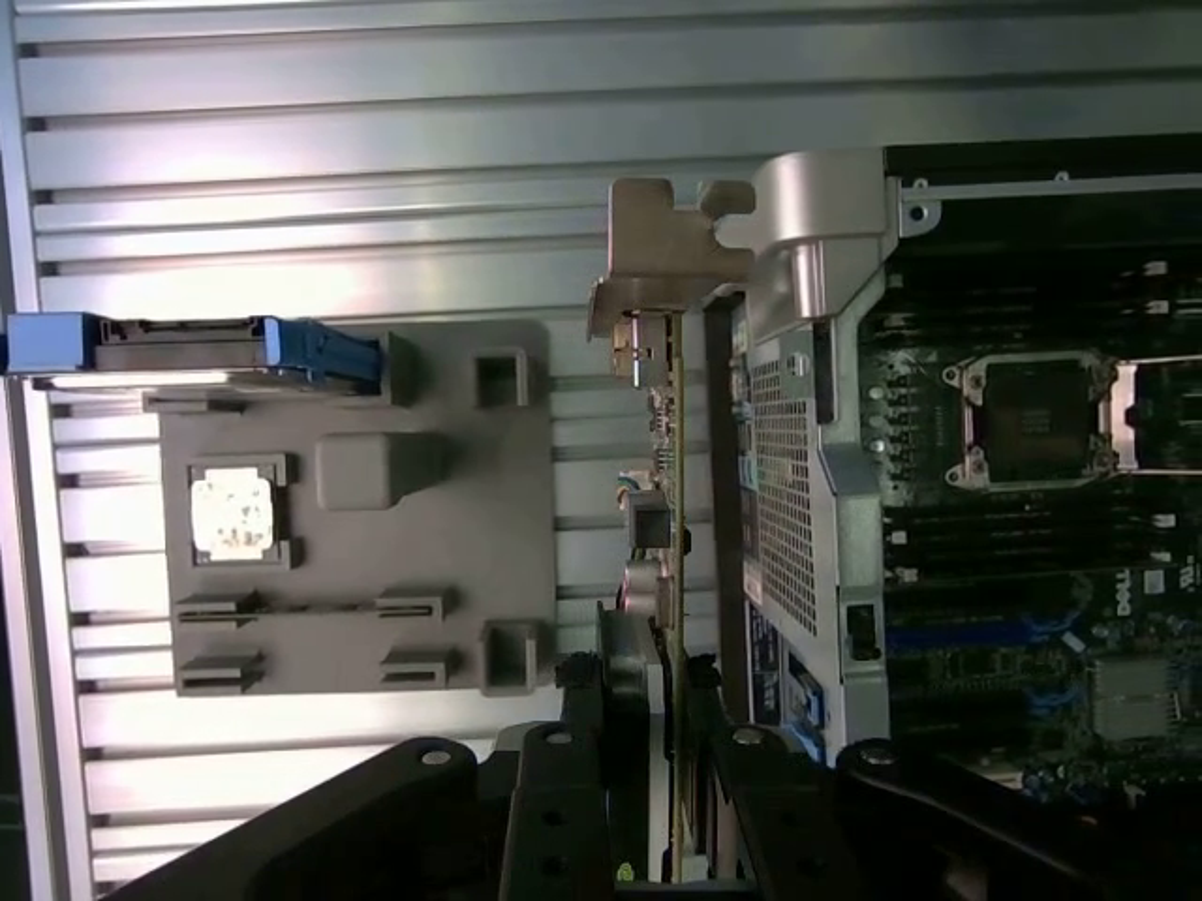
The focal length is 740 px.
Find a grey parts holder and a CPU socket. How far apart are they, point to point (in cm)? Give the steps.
Grey parts holder: pixel (361, 543), depth ≈ 41.6 cm
CPU socket: pixel (1037, 408), depth ≈ 40.4 cm
Gap across the image ≈ 38.3 cm
Depth gap = 41.6 − 40.4 = 1.2 cm
Total distance = √(gap across the image² + depth gap²) = √(38.3² + 1.2²) = 38.3 cm
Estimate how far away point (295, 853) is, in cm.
8.0
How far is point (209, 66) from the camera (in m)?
0.410
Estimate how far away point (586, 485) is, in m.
0.424
